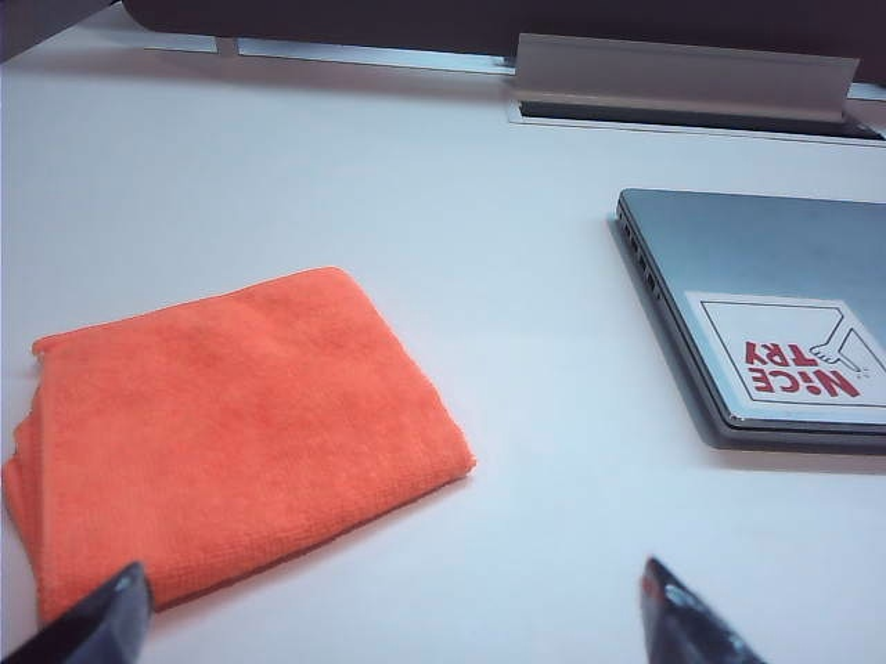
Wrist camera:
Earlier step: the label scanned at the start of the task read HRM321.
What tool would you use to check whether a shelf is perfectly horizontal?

A spirit level

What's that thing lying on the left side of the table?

It's a folded orange cloth.

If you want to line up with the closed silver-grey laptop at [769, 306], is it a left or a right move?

right

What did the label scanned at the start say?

HRM321

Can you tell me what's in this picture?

A folded orange cloth and a closed silver-grey laptop with a sticker lie on a white tabletop, with two dark gripper tips showing at the bottom edge.

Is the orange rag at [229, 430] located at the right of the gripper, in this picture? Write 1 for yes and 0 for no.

0

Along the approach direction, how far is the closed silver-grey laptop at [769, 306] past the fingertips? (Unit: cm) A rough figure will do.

24 cm

